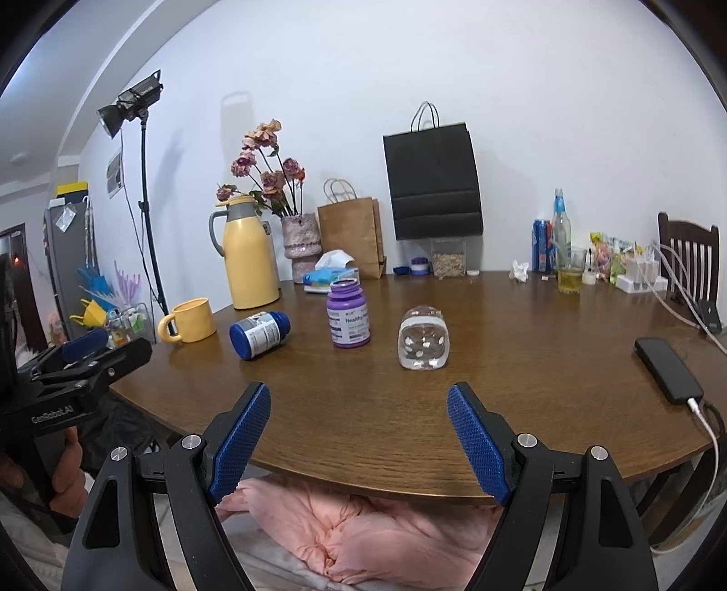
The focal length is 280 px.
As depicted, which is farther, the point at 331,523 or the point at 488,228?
the point at 488,228

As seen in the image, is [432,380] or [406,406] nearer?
[406,406]

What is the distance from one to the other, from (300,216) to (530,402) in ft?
2.736

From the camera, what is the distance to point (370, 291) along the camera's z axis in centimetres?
75.2

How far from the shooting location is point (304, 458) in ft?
0.730

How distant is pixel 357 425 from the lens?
262 mm

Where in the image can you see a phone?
[668, 368]

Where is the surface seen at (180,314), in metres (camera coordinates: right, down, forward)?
(-0.384, 0.013, 0.511)

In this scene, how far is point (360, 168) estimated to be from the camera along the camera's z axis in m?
0.860

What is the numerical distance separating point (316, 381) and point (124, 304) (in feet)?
7.429

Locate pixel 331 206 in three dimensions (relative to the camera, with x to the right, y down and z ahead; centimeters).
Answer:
(-9.4, -34.1, 89.4)

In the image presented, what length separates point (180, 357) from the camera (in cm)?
46.1

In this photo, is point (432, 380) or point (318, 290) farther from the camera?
point (318, 290)

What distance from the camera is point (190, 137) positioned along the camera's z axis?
1027 millimetres

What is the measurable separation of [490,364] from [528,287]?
0.408 m

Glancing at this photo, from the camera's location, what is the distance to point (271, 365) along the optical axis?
405 millimetres

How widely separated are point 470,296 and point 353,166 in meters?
0.591

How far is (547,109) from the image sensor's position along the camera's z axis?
57.0 cm
